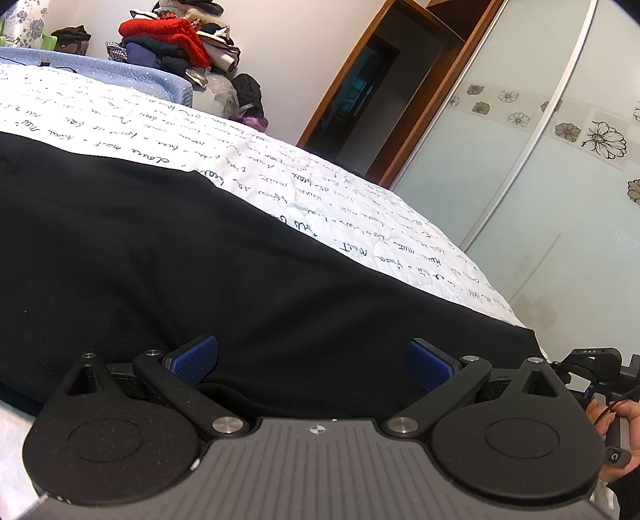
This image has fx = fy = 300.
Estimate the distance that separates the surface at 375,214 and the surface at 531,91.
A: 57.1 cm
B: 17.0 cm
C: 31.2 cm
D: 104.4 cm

D

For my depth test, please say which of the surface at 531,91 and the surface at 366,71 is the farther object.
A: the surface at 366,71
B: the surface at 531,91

A

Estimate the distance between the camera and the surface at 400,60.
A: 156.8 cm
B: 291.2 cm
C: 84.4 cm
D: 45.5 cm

B

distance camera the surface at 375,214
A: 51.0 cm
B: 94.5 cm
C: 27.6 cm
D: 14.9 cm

A

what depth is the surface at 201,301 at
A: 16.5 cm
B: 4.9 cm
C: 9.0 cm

A

